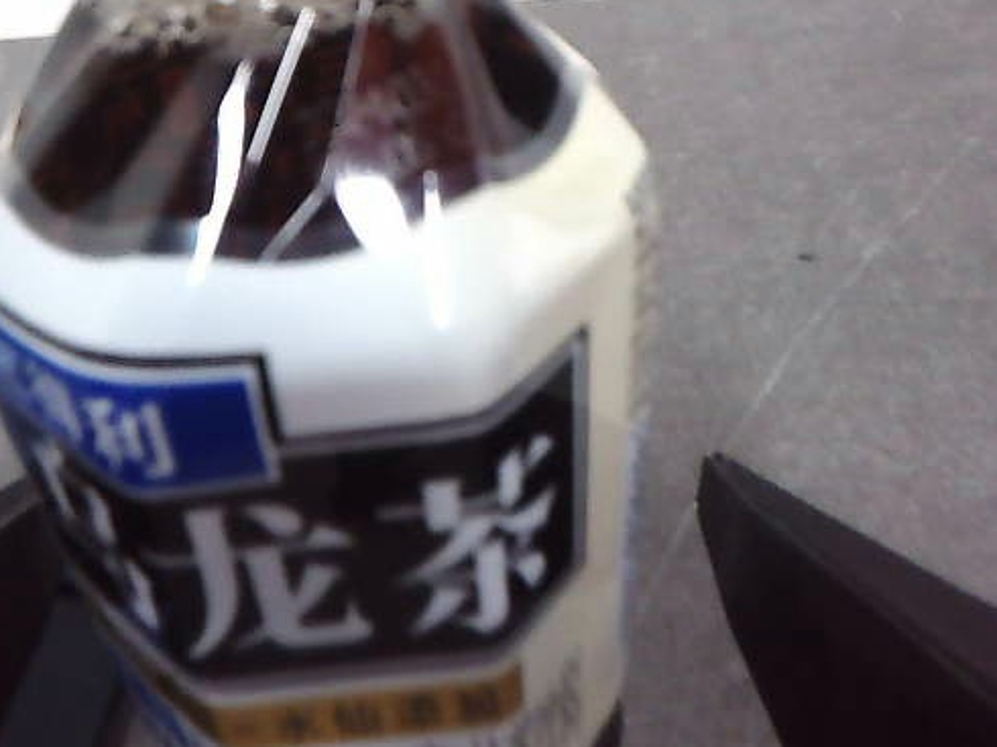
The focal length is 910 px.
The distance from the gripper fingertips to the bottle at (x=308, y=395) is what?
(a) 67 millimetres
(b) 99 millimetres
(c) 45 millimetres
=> (a) 67 millimetres
